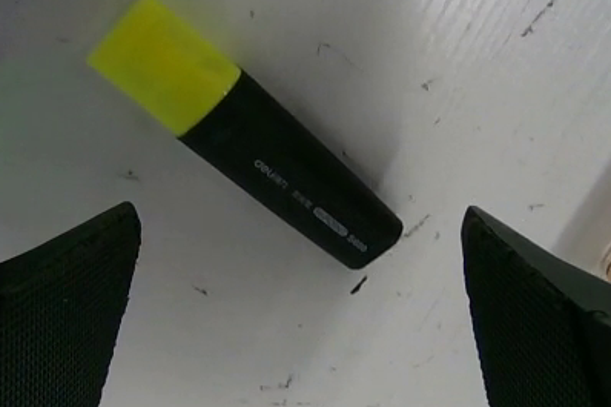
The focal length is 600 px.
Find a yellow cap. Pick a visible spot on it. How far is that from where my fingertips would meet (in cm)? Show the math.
Where the fingertips would meet: at (297, 215), depth ≈ 14.9 cm
Yellow cap: at (154, 56), depth ≈ 15.4 cm
Forward = object depth − fingertip depth = 15.4 − 14.9 = 0.5 cm
Right of the fingertips ≈ -3.7 cm
Down from the fingertips ≈ -4.0 cm
Distance = √(forward² + right² + down²) = √(0.5² + (-3.7)² + (-4.0)²) = 5.5 cm
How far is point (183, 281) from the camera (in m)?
0.210
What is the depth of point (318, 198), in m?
0.178
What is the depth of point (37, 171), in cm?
18.8
